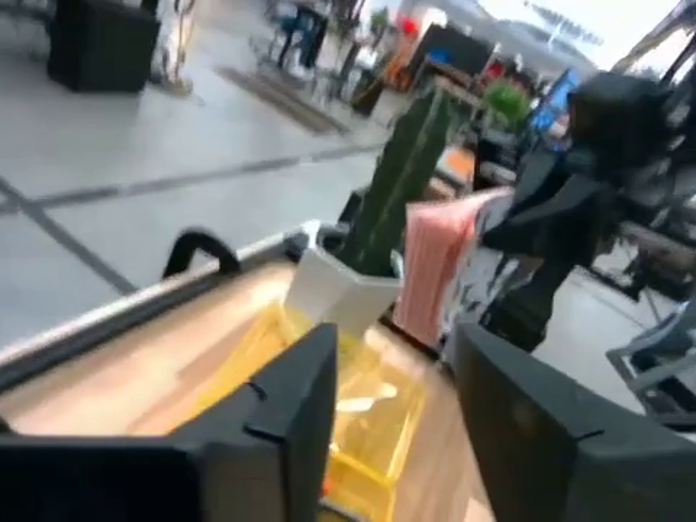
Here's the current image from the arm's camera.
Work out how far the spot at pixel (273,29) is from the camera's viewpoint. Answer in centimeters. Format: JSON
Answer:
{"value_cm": 583.0}
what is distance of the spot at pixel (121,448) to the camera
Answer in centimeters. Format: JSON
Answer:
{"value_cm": 3.6}
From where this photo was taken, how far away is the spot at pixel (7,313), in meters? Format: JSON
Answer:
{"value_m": 1.483}
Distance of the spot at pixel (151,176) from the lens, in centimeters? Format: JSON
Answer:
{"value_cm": 261.2}
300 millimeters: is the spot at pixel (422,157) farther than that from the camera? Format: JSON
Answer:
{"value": true}
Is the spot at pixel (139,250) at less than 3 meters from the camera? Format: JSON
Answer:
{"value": true}
